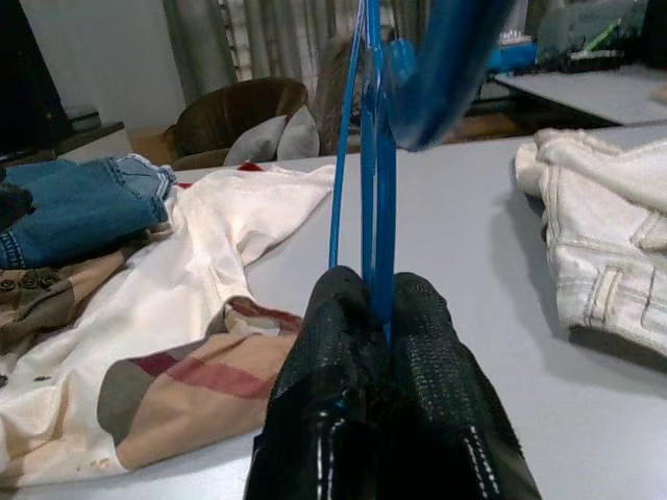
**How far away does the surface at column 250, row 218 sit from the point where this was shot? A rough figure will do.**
Roughly 49 cm.

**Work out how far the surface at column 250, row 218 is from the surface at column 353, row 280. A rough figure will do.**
Roughly 42 cm.

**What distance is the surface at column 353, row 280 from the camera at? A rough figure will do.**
Roughly 8 cm.

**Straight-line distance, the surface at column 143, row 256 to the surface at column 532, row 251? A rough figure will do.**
Roughly 35 cm.

